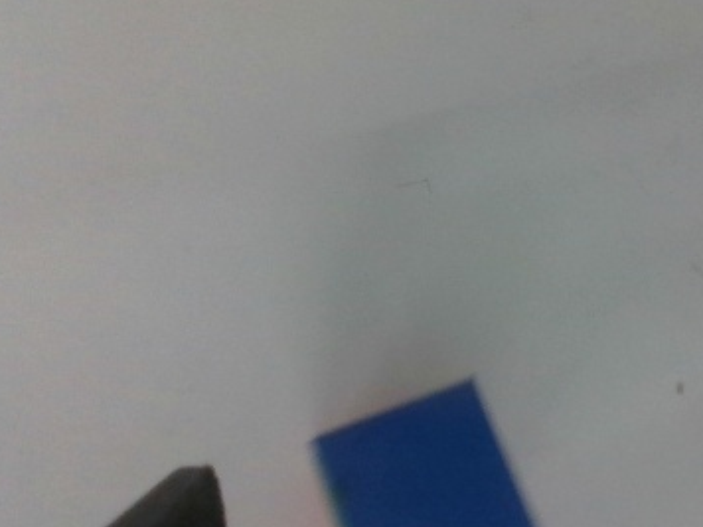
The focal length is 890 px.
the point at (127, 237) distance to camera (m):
0.421
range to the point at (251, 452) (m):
0.385
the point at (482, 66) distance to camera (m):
0.464
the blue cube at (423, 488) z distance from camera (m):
0.265
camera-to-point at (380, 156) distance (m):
0.443
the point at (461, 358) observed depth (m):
0.405
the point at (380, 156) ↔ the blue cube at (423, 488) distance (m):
0.215
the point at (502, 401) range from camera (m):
0.396
